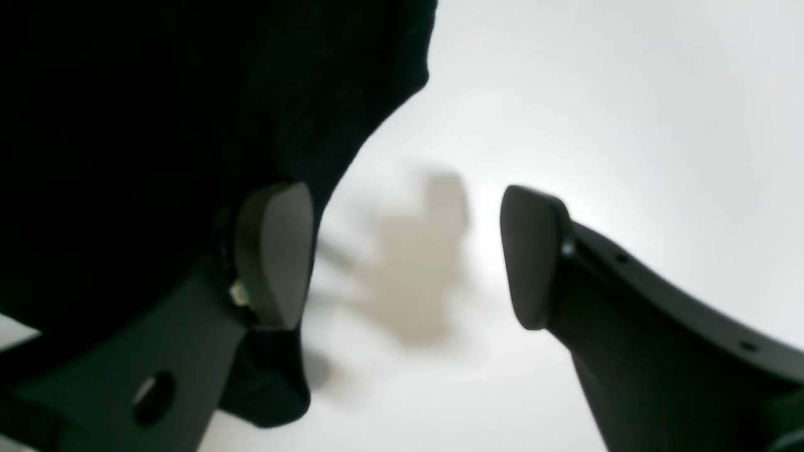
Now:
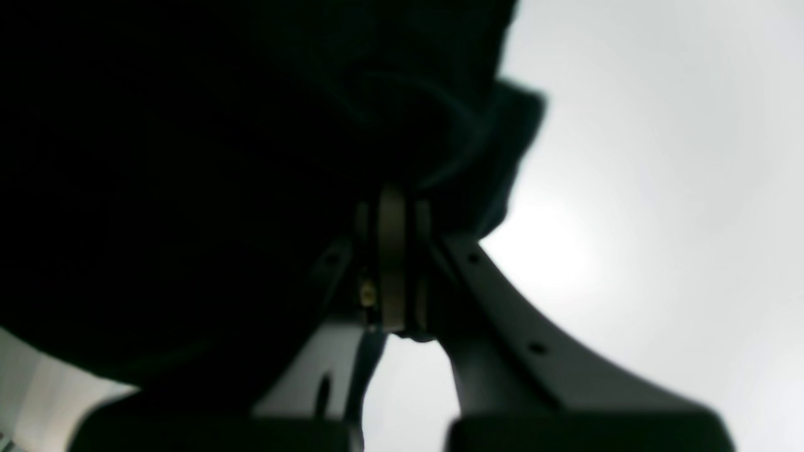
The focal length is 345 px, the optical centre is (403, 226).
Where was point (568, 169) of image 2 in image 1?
out of view
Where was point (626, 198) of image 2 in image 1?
out of view
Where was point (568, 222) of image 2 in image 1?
out of view
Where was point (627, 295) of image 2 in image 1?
[624, 46]
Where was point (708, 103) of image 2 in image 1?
out of view
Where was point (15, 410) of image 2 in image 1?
out of view
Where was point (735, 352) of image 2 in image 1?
[782, 122]
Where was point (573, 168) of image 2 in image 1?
out of view
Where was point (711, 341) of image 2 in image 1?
[747, 106]
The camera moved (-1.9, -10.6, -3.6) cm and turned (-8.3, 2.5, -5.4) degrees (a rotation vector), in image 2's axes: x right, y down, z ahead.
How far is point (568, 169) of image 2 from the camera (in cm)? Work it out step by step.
Same point in image 1: out of view, so can't triangulate
Estimated depth ≈ 13.6 cm
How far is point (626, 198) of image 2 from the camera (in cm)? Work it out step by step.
Same point in image 1: out of view, so can't triangulate
Estimated depth ≈ 14.0 cm
